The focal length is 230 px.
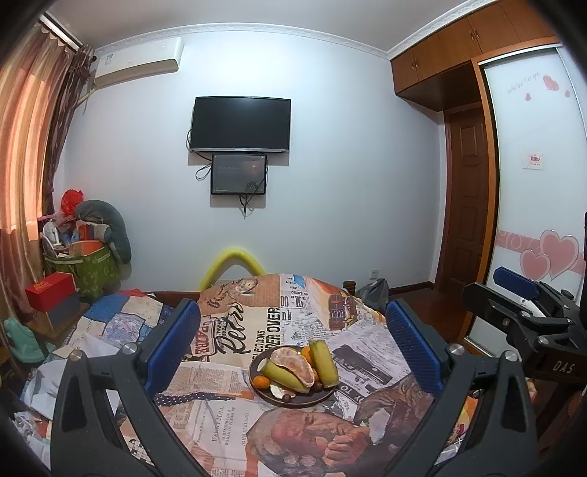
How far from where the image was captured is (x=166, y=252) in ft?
5.059

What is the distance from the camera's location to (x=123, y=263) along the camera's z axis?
4.556ft

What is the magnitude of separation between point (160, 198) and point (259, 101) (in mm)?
1032

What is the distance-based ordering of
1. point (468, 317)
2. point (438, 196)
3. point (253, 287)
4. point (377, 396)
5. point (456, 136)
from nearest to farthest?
point (377, 396) < point (253, 287) < point (468, 317) < point (456, 136) < point (438, 196)

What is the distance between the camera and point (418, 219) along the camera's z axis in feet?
6.804

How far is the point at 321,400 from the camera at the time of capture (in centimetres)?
36.1

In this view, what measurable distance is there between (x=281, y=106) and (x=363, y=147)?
77.7 centimetres

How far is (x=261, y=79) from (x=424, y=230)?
2.131 meters

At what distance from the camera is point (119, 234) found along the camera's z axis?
4.283ft

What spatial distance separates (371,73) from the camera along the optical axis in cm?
166.6

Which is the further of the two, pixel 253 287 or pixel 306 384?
pixel 253 287

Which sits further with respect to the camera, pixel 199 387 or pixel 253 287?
pixel 253 287

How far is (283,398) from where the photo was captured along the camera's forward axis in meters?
0.352

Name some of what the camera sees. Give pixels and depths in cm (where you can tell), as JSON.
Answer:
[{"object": "green bag", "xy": [92, 272]}, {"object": "dark round plate", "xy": [294, 400], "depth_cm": 35.9}, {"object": "patchwork-covered bed", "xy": [110, 323], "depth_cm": 68.1}, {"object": "newspaper-print cloth", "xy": [235, 415], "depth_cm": 30.2}, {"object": "yellow foam arch", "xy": [234, 252], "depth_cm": 164.7}]

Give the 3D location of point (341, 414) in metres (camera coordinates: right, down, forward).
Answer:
(0.087, 0.333, 0.320)

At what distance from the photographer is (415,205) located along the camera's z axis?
2.032 metres

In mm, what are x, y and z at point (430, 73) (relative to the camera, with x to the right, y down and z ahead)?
(1115, -1343, 1229)

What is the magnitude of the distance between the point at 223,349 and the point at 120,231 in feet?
4.646
